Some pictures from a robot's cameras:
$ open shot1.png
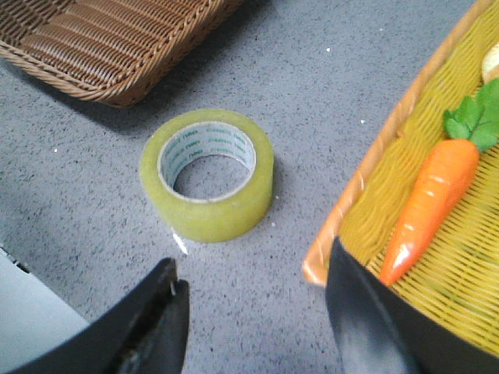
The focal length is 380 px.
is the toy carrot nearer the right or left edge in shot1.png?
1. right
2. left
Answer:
1. right
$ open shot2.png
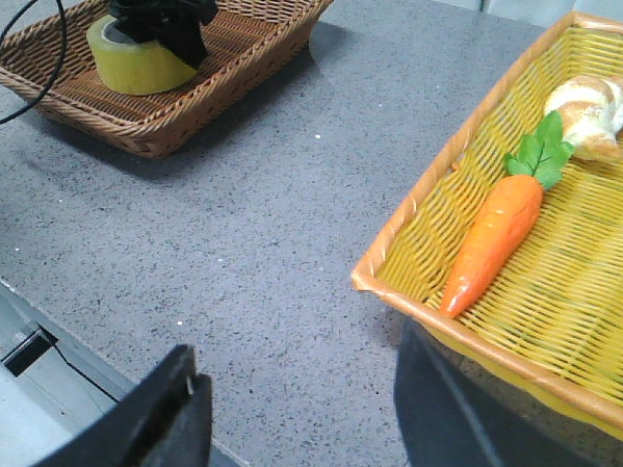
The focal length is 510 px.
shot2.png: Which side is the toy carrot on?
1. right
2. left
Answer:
1. right
